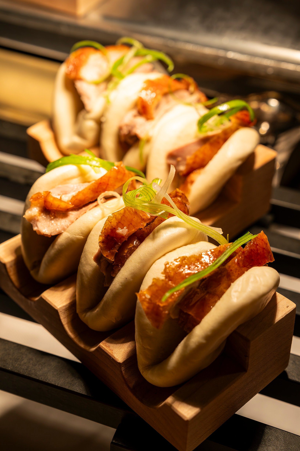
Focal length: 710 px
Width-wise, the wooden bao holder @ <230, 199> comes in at 0.068 meters.
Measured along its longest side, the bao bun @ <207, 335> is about 0.083 meters.
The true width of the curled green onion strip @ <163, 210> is 0.023 meters.
